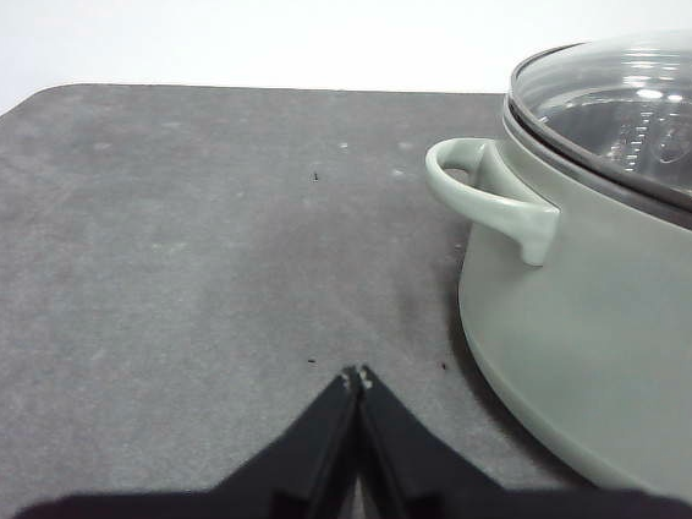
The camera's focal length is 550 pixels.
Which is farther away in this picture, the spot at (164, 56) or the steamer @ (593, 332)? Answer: The farther one is the spot at (164, 56).
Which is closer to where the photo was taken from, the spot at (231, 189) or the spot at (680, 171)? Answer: Should be the spot at (680, 171).
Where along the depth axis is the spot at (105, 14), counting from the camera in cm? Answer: I'd say 70.5 cm.
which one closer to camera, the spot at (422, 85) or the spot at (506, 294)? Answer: The nearer one is the spot at (506, 294).
